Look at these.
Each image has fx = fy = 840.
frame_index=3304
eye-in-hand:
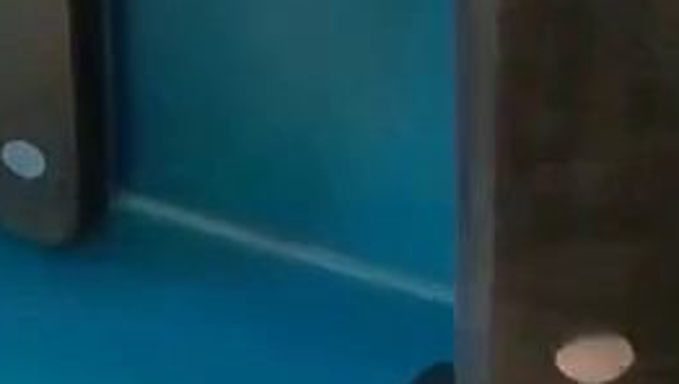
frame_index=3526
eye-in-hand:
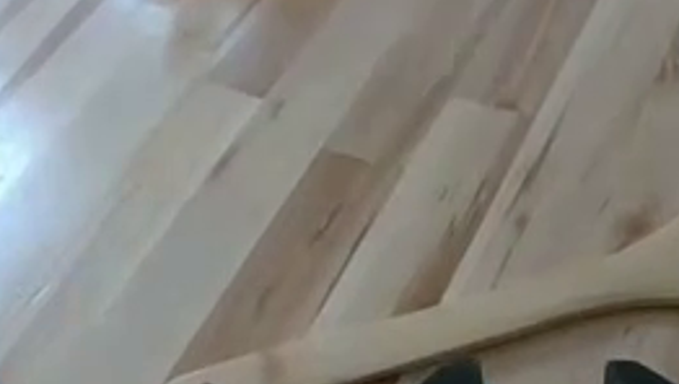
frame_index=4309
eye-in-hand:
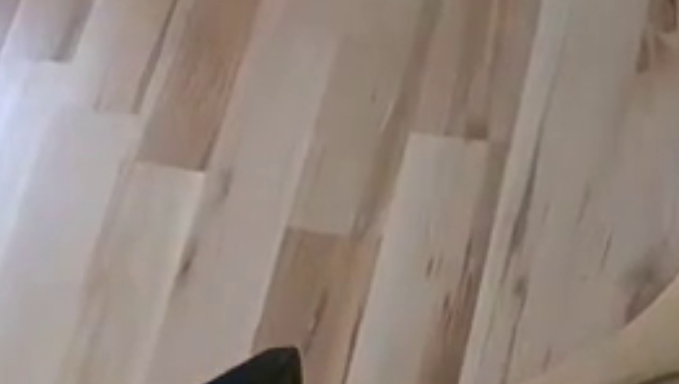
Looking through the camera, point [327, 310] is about 0.343 m away.
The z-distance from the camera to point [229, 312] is 0.358 m.
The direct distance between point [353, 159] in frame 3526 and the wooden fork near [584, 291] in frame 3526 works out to 0.129 m.
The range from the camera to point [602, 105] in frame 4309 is 0.334 m.
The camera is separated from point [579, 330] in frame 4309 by 0.305 m.
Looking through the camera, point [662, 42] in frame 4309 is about 0.334 m away.
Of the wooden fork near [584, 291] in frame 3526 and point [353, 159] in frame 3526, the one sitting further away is point [353, 159] in frame 3526.
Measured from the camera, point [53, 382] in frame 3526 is 0.351 m away.
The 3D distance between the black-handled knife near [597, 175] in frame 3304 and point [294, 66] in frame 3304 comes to 0.083 m.
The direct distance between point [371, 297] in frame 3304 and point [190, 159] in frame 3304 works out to 0.040 m.
